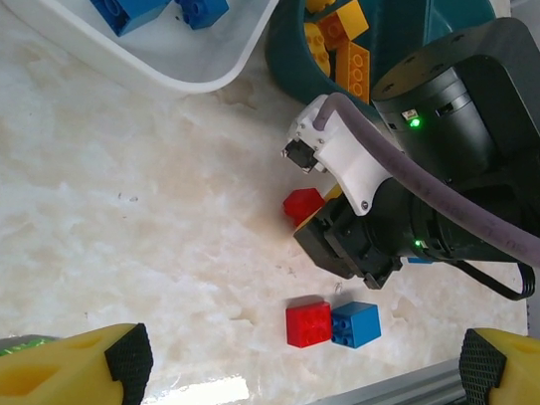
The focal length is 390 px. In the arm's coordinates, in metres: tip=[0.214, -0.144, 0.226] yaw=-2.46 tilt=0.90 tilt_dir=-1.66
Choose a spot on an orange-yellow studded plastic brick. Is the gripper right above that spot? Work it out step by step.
Orange-yellow studded plastic brick: pixel (352, 57)
Spot straight below the gripper: (88, 289)
Offset right in the image ≈ 0.226 m
Offset up in the image ≈ 0.233 m
Image right, in the arm's axes = (cos(yaw), sin(yaw)) = (cos(-2.46), sin(-2.46)) = (-0.777, -0.630)
Image up, in the arm's axes = (-sin(yaw), cos(yaw)) = (0.630, -0.777)
Move = offset right × image right + offset up × image up = 0.226 × (-0.777, -0.630) + 0.233 × (0.630, -0.777) = (-0.029, -0.323) m
New position = tip + move = (0.214, -0.144) + (-0.029, -0.323) = (0.185, -0.467) m
Length of the move = √((-0.029)² + (-0.323)²) = 0.324 m
Lined up (within 0.02 m)? 0.324 ≥ 0.02, so no
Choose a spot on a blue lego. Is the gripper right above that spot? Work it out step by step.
Blue lego: pixel (356, 318)
Spot straight below the gripper: (88, 289)
Offset right in the image ≈ 0.220 m
Offset up in the image ≈ -0.033 m
Image right, in the arm's axes = (cos(yaw), sin(yaw)) = (cos(-2.46), sin(-2.46)) = (-0.777, -0.630)
Image up, in the arm's axes = (-sin(yaw), cos(yaw)) = (0.630, -0.777)
Move = offset right × image right + offset up × image up = 0.220 × (-0.777, -0.630) + (-0.033) × (0.630, -0.777) = (-0.192, -0.113) m
New position = tip + move = (0.214, -0.144) + (-0.192, -0.113) = (0.022, -0.257) m
Length of the move = √((-0.192)² + (-0.113)²) = 0.223 m
Lined up (within 0.02 m)? 0.223 ≥ 0.02, so no
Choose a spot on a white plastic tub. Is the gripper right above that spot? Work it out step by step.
White plastic tub: pixel (166, 60)
Spot straight below the gripper: (88, 289)
Offset right in the image ≈ 0.039 m
Offset up in the image ≈ 0.172 m
Image right, in the arm's axes = (cos(yaw), sin(yaw)) = (cos(-2.46), sin(-2.46)) = (-0.777, -0.630)
Image up, in the arm's axes = (-sin(yaw), cos(yaw)) = (0.630, -0.777)
Move = offset right × image right + offset up × image up = 0.039 × (-0.777, -0.630) + 0.172 × (0.630, -0.777) = (0.078, -0.158) m
New position = tip + move = (0.214, -0.144) + (0.078, -0.158) = (0.292, -0.302) m
Length of the move = √(0.078² + (-0.158)²) = 0.176 m
Lined up (within 0.02 m)? 0.176 ≥ 0.02, so no
